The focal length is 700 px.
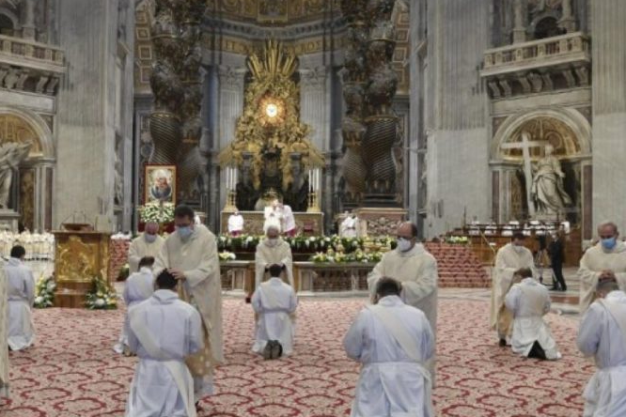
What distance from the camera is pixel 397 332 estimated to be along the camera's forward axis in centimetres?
427

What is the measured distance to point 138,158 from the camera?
103ft

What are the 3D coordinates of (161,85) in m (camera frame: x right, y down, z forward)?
(-2.59, -2.09, 11.94)

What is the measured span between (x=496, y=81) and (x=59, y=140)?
48.2 ft

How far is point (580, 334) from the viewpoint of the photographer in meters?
4.47

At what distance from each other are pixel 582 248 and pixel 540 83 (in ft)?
17.7

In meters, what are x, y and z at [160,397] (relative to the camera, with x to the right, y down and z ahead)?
(-0.94, 1.16, 4.25)

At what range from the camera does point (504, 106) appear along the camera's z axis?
2403 centimetres

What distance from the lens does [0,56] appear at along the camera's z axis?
70.5 ft

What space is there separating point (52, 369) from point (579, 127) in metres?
19.7

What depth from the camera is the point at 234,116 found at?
35.4 meters

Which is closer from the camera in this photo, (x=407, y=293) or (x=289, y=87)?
(x=407, y=293)

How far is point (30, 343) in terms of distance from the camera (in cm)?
747

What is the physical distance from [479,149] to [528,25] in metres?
4.61

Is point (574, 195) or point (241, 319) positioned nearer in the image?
point (241, 319)

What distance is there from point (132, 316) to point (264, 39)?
3416 cm

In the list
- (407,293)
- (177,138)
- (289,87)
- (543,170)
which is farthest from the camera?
(289,87)

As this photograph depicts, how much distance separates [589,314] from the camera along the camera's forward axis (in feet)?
14.6

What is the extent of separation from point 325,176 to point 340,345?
25.8 meters

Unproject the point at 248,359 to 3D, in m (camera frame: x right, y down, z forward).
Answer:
(-0.66, 1.55, 7.19)

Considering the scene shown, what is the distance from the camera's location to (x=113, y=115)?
25059mm

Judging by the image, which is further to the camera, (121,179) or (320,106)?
(320,106)

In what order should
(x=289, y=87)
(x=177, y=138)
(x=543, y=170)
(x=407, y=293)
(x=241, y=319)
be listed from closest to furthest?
(x=407, y=293) → (x=241, y=319) → (x=177, y=138) → (x=543, y=170) → (x=289, y=87)
